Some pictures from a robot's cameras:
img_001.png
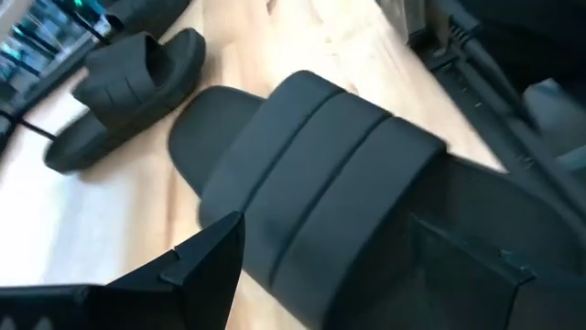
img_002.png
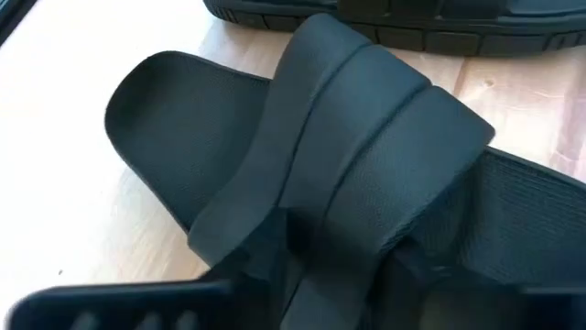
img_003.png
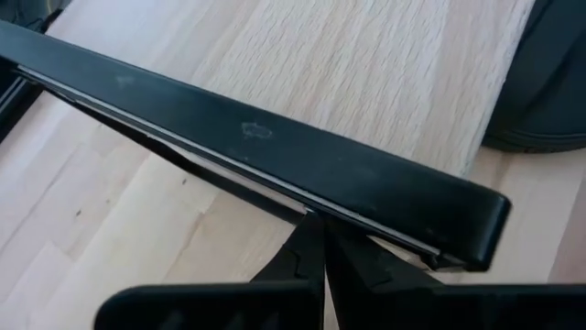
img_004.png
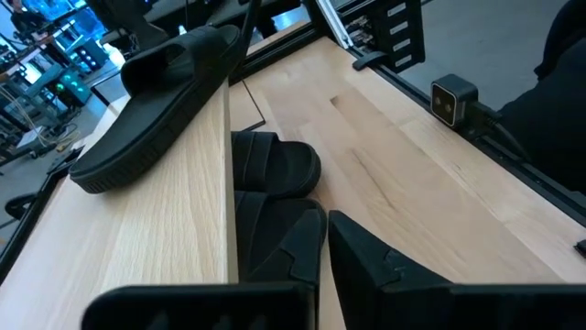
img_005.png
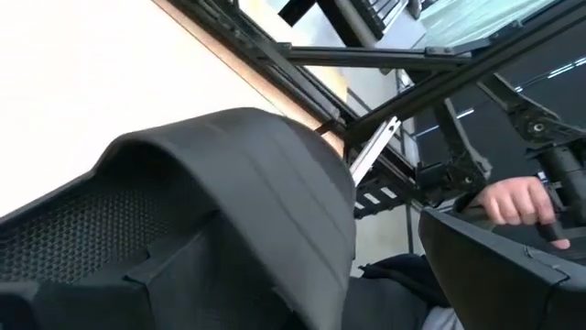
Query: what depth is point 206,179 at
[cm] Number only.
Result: 8.9
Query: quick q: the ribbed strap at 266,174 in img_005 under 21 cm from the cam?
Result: yes
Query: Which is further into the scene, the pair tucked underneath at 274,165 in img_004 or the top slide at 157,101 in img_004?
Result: pair tucked underneath
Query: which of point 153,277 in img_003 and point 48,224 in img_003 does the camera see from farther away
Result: point 48,224 in img_003
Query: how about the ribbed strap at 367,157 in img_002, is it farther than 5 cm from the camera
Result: yes
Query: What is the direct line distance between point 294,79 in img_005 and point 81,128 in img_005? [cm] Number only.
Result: 31.2
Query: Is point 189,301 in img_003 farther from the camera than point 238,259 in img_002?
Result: no
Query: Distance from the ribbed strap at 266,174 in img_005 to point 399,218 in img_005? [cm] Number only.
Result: 228.6
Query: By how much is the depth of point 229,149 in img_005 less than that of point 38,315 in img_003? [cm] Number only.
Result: 15.8
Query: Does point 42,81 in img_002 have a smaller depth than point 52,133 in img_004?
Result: yes
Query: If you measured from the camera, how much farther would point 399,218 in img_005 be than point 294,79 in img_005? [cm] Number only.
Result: 173.8
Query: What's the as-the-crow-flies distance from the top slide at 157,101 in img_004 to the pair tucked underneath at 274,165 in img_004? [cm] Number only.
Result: 15.8
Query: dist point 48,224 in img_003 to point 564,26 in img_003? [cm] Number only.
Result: 46.1
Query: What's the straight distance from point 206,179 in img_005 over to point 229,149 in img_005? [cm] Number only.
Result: 1.8
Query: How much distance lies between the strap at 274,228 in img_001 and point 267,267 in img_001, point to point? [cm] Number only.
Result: 1.8
